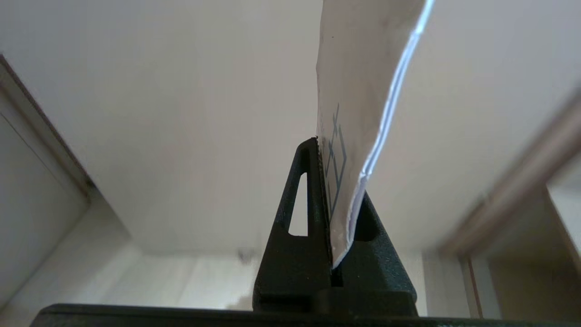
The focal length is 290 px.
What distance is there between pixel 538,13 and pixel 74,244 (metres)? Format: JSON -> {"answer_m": 1.23}
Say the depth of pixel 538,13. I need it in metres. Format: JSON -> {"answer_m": 0.35}
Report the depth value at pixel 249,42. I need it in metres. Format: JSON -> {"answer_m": 0.39}
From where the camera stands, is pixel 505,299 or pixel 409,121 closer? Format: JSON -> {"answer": "pixel 409,121"}
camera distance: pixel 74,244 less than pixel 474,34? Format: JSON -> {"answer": false}
